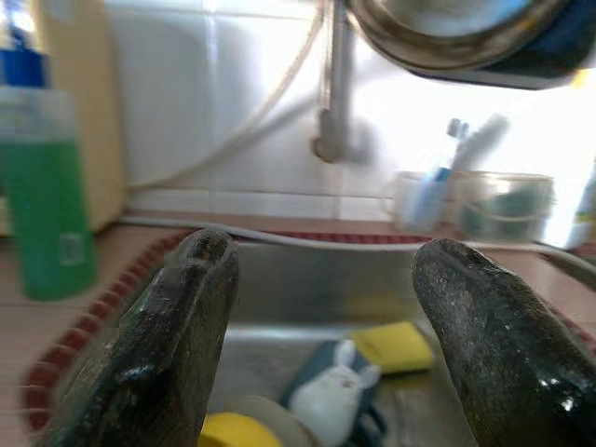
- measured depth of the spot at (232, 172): 0.539 m
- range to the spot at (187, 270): 0.074 m
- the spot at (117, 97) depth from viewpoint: 0.498 m
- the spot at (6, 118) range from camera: 0.265 m
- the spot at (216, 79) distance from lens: 0.500 m
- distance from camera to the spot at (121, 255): 0.401 m
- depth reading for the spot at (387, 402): 0.434 m
